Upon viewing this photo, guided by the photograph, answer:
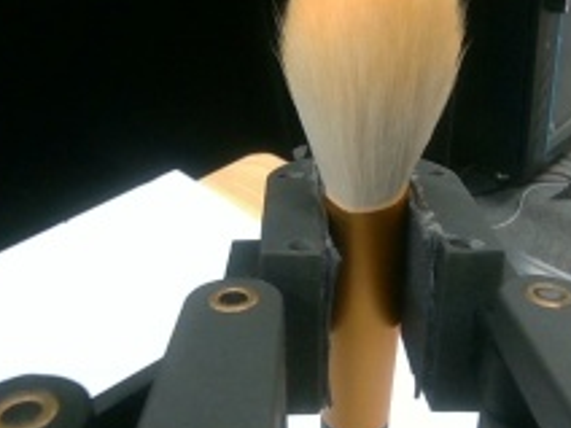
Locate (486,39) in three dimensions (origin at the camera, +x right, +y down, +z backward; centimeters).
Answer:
(46.2, -40.2, -133.1)

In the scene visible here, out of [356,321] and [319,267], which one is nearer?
[319,267]

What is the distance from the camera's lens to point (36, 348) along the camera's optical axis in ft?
1.423

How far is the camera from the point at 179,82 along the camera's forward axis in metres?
1.151

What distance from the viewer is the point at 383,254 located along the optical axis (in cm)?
9.8

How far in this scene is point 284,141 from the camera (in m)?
1.430

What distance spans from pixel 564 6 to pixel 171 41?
857mm

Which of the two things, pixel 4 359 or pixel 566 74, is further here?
pixel 566 74

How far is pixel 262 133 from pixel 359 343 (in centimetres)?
128.6

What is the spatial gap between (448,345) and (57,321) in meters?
0.424

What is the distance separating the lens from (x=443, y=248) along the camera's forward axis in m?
0.081

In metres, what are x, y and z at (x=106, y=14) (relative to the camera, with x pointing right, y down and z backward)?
(-0.297, -0.332, -0.995)

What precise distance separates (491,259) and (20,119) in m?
0.969

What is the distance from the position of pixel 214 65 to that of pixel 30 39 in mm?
386

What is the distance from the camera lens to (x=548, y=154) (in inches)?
63.11

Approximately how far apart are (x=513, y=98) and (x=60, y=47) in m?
1.003

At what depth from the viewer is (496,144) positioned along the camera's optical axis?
1.471 meters

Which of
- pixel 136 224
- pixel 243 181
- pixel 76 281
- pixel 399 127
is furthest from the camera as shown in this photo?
pixel 243 181

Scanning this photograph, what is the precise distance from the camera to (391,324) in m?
0.104

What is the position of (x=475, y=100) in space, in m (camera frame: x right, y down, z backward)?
(0.469, -0.279, -1.428)

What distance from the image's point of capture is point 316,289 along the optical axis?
82 mm

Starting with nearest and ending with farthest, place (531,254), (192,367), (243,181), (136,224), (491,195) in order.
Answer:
1. (192,367)
2. (136,224)
3. (243,181)
4. (531,254)
5. (491,195)

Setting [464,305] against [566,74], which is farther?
[566,74]
